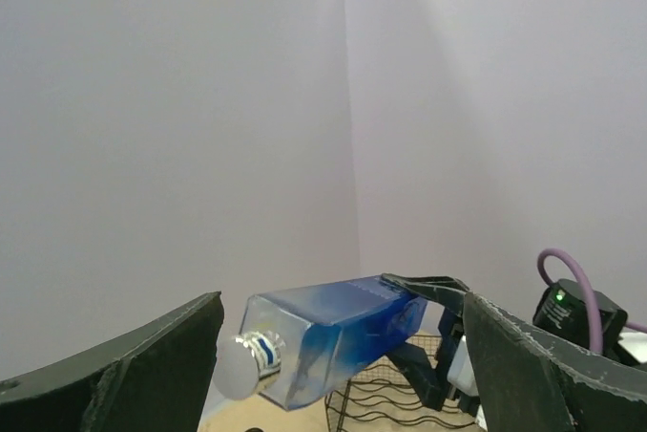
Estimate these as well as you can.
Operator: How much approach distance remains between the fingertips and the silver cap?
Robot: roughly 0.6 inches
Operator: Follow the gripper's pointing line: does it get within 2 inches of the silver cap? Yes or no?
Robot: no
Operator: How much space is there between your fingertips and the blue bottle?
Robot: roughly 4.6 inches
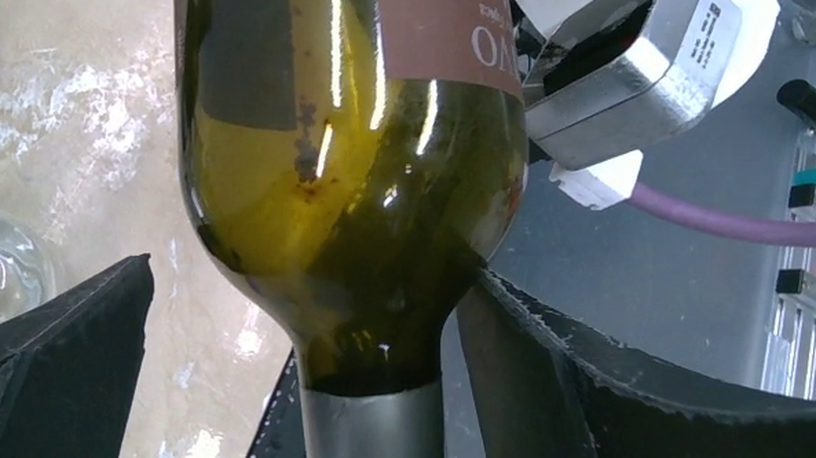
Operator: How much space is there between your fingertips and the bottle seen at x=355, y=138?
Robot: roughly 2.4 inches
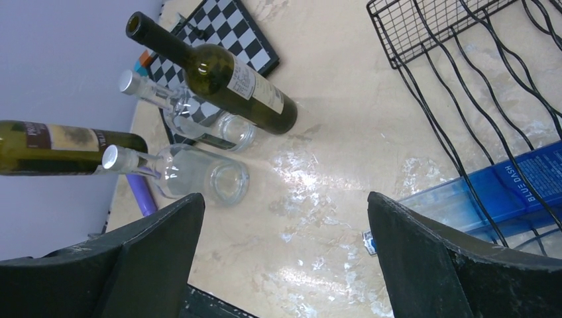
Operator: How much space is there between your fingertips and the black label seen at x=207, y=138?
Robot: roughly 14.5 inches
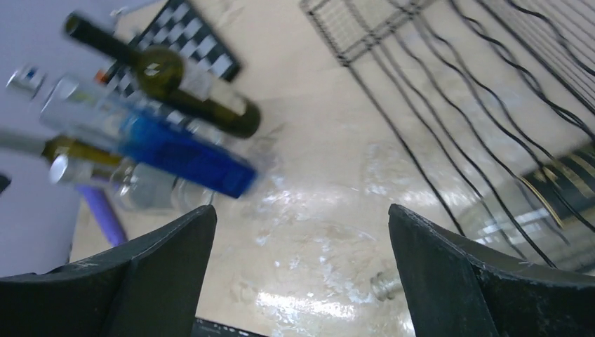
Operator: How much space is there between your fingertips and the dark label seen at x=569, y=172?
Robot: roughly 10.4 inches
